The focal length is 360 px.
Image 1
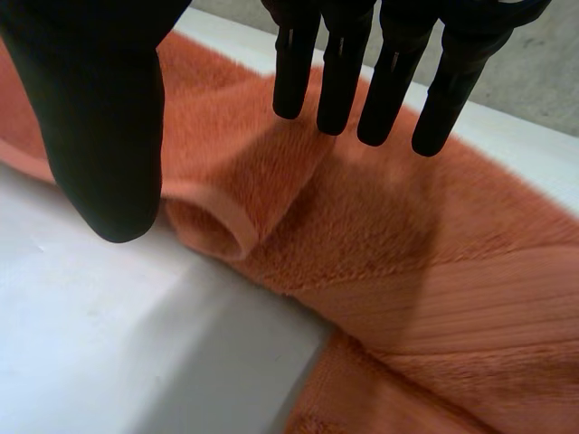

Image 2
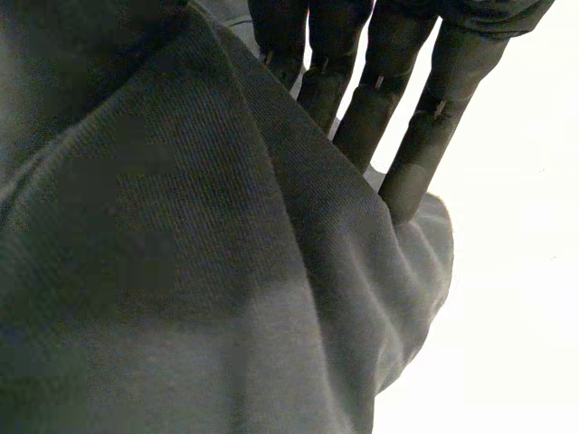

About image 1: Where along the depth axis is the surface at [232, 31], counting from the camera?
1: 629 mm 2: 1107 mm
1: 629 mm
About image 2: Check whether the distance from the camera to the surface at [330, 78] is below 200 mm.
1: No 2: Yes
2: Yes
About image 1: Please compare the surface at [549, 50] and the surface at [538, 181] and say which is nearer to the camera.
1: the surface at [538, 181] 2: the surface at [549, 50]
1: the surface at [538, 181]
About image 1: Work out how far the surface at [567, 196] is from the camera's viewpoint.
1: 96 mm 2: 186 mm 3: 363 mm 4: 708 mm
3: 363 mm
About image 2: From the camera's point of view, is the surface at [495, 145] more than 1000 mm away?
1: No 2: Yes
1: No
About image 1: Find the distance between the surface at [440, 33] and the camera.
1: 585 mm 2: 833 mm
1: 585 mm
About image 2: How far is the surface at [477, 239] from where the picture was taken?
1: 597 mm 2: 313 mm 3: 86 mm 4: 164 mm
1: 597 mm
